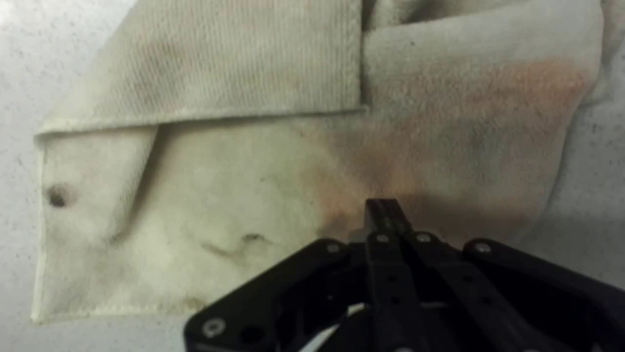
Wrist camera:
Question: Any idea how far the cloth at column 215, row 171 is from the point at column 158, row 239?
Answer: 6 cm

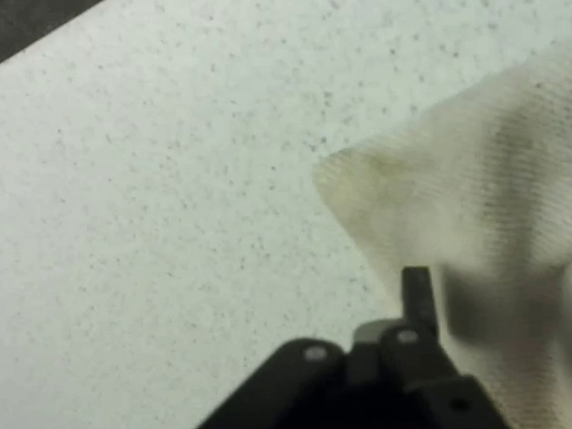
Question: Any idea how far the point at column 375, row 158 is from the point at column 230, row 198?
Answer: 8 cm

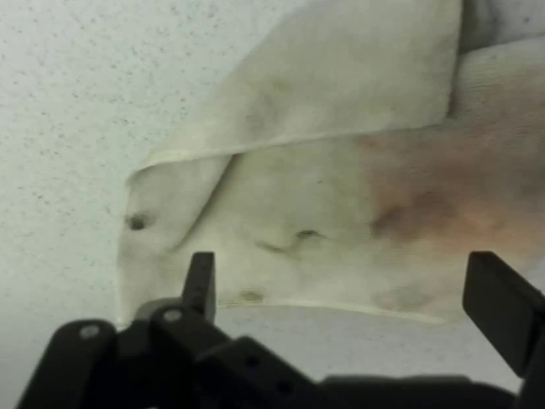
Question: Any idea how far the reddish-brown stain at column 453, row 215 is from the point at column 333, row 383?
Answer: 21 cm

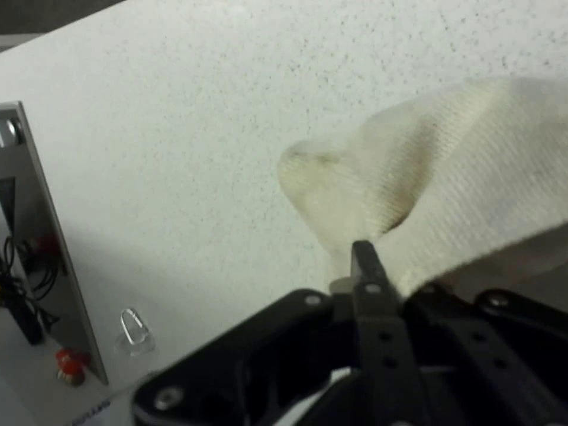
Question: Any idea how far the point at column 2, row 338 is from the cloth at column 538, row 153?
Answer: 116 cm

